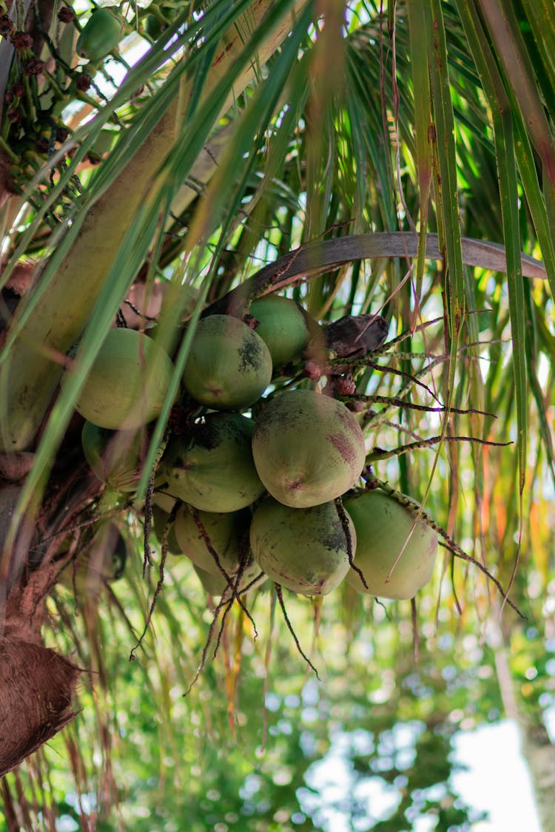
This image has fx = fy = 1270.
> The curved branch seen at (362, 251) is less than 4 feet from camera, true?
no
> How far is the green coconut seen at (307, 448) away from the bunch of green coconut seen at (254, 461)?
approximately 0.5 feet
> Can you tell how far the bunch of green coconut seen at (254, 461) is from the camera?
approximately 6.9 feet
> What is the depth value of the green coconut seen at (307, 448)?
approximately 6.5 feet
> From this vantage point, how far off is the thin brown twig seen at (292, 630)?
approximately 7.2 feet
> How far does the surface at (514, 166) lie from the point of view of this shot?
approximately 5.8 feet
> Give me the direct distance from the surface at (514, 166) to the thin brown twig seen at (292, 630).
approximately 2.9 feet
> does the surface at (214, 502) sit closer to the lens than the surface at (89, 35) does
yes
